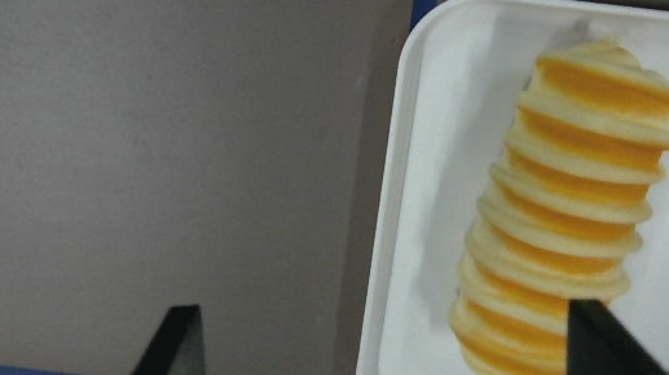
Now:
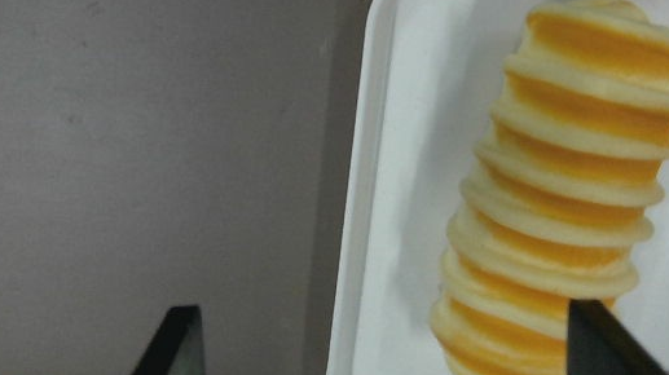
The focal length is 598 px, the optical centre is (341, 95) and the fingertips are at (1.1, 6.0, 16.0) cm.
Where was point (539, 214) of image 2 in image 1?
[546, 229]
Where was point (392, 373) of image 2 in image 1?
[413, 365]
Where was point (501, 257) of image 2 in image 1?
[513, 265]
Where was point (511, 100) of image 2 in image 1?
[522, 131]
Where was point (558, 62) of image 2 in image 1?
[563, 101]
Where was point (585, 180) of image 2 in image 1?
[585, 201]
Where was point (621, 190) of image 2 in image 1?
[615, 209]
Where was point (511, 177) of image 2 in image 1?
[522, 197]
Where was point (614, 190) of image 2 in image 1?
[609, 209]
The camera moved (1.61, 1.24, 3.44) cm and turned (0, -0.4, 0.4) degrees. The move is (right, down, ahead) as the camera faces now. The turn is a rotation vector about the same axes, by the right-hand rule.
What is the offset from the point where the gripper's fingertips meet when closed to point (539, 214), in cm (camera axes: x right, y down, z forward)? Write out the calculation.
Same point in image 1: (546, 229)
Lens distortion: small
Without the rotation = (546, 229) rotated by (0, 0.4, -0.4) degrees = (552, 228)
Disparity in y = 228 - 214 = 14 px
Pixels from centre = 228 - 95 = 133 px
Depth = (focal length × move down - pixels from centre × move ahead) / disparity = (598 × 1.24 - 133 × 3.44) / 14 = (741.52 - 457.52) / 14 = 284 / 14 = 20.3 cm
Right of the camera = (x - centre x) × depth / focal length = (539 - 341) × 20.3 / 598 = 6.7 cm
Down from the camera = (y - centre y) × depth / focal length = (214 - 95) × 20.3 / 598 = 4.0 cm
Offset = (right, down, depth) - fingertips = (6.7, 4.0, 20.3) - (1.1, 6.0, 16.0) = (5.6, -2.0, 4.3) cm
Is that point where the fingertips would close? no
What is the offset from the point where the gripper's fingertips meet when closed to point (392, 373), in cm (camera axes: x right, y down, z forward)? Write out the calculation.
Same point in image 1: (413, 365)
Lens distortion: small
Without the rotation = (413, 365) rotated by (0, 0.4, -0.4) degrees = (419, 365)
Disparity in x = 419 - 392 = 27 px
Pixels from centre = 419 - 341 = 78 px
Depth = (focal length × move right - pixels from centre × move ahead) / disparity = (598 × 1.61 - 78 × 3.44) / 27 = (962.78 - 268.32) / 27 = 694.46 / 27 = 25.7 cm
Right of the camera = (x - centre x) × depth / focal length = (392 - 341) × 25.7 / 598 = 2.2 cm
Down from the camera = (y - centre y) × depth / focal length = (373 - 95) × 25.7 / 598 = 11.9 cm
Offset = (right, down, depth) - fingertips = (2.2, 11.9, 25.7) - (1.1, 6.0, 16.0) = (1.1, 5.9, 9.7) cm
Is that point where the fingertips would close? no
